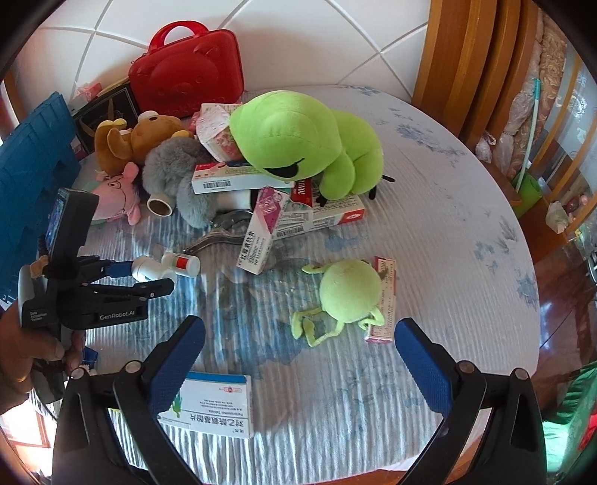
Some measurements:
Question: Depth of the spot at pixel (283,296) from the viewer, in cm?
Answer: about 26.2 cm

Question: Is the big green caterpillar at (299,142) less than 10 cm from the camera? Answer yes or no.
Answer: no

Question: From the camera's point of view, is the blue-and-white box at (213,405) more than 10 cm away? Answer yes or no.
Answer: yes

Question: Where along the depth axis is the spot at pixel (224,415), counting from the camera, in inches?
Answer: about 7.0 in

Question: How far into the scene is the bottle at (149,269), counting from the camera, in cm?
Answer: about 21.8 cm

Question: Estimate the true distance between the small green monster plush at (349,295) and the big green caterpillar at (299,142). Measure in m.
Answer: about 0.148 m

